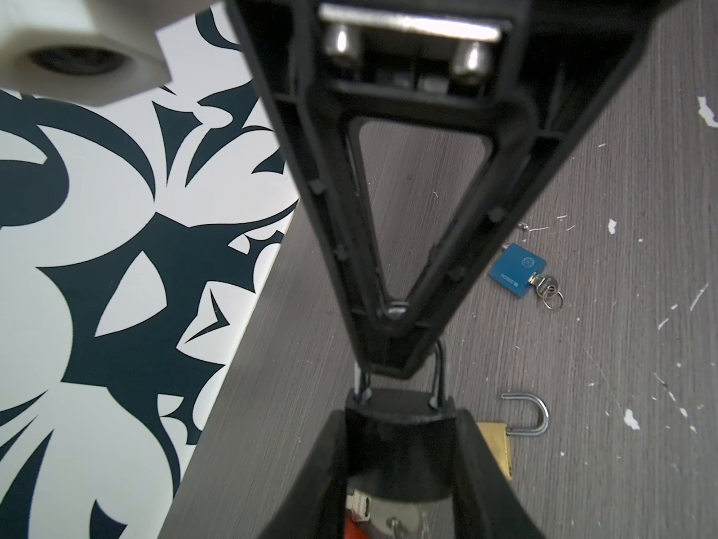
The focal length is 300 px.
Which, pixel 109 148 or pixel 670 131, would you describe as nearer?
pixel 670 131

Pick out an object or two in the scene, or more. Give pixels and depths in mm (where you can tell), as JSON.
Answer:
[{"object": "key", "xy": [545, 282], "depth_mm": 239}, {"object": "shackle", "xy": [437, 369]}]

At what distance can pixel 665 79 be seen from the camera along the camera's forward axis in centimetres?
23.4

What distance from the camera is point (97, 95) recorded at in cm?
9.3

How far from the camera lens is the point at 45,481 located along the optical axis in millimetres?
439

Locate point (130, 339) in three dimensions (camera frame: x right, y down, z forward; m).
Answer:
(-0.323, 0.093, 0.484)

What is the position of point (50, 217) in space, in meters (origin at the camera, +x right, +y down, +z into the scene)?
(-0.377, -0.061, 0.425)

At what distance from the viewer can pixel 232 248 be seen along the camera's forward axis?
569mm

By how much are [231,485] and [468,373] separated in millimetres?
347

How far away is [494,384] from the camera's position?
24.6cm

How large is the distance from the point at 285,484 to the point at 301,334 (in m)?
0.163

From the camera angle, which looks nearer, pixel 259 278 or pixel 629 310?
pixel 629 310

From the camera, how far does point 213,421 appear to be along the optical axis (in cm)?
50.1

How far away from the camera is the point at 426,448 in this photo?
8.5 centimetres

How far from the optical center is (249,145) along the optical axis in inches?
22.80

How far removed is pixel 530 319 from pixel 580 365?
0.158 ft

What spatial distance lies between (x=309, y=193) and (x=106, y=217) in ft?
1.702

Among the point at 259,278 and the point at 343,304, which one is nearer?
the point at 343,304
